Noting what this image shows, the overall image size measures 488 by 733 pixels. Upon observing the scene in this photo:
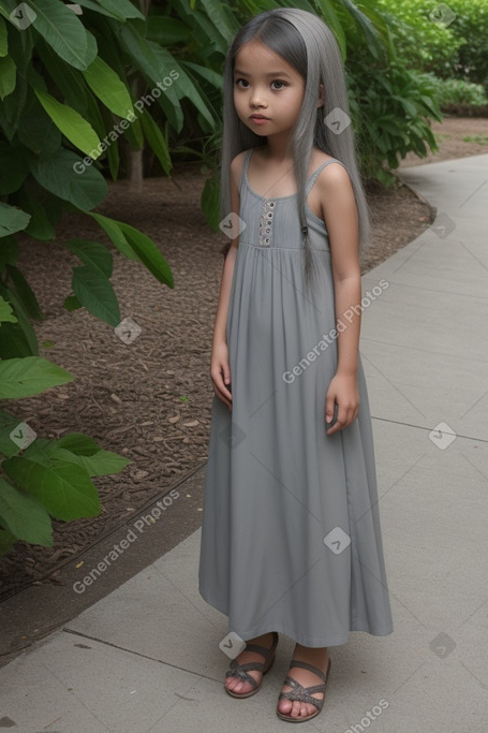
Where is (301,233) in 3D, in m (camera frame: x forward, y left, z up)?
(2.77, -0.15, 0.34)

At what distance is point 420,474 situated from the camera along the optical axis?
14.6 feet

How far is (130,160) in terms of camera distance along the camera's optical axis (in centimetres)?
1014

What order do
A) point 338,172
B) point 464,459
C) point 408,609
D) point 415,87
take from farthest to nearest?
point 415,87
point 464,459
point 408,609
point 338,172

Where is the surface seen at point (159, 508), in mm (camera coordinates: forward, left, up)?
(4137, 323, -540)

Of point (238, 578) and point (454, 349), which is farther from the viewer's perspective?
point (454, 349)

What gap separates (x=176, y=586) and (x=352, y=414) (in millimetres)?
1105

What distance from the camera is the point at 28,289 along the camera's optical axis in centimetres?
365

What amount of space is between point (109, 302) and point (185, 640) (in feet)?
3.40

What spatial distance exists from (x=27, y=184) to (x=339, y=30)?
3.81 ft

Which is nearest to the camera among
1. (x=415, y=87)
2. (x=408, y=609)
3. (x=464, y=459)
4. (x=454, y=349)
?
(x=408, y=609)

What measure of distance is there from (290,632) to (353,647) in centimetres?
41

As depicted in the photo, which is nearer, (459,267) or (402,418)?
(402,418)

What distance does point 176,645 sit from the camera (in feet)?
10.6

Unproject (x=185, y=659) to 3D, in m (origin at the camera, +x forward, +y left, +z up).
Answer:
(3.16, 0.17, -0.85)

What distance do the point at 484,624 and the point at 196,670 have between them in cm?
91

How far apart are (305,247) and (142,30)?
0.88m

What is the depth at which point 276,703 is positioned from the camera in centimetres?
295

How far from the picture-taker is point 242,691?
297 cm

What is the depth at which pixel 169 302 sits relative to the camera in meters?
6.81

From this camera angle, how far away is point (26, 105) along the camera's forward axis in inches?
116

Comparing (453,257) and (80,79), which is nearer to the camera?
(80,79)

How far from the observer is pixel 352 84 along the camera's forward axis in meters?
9.04
